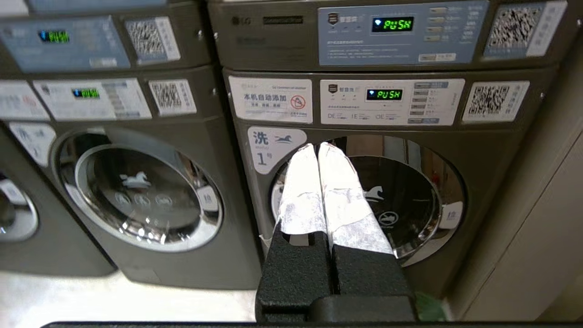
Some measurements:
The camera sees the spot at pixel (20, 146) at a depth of 95.6 centimetres.
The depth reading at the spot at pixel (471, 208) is 80.4 centimetres.
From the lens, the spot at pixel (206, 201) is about 95.3 centimetres away.
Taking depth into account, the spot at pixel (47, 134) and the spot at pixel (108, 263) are 77.8 centimetres apart.
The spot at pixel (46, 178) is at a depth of 104.6 centimetres.
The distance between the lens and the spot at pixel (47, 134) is 83.8 centimetres.
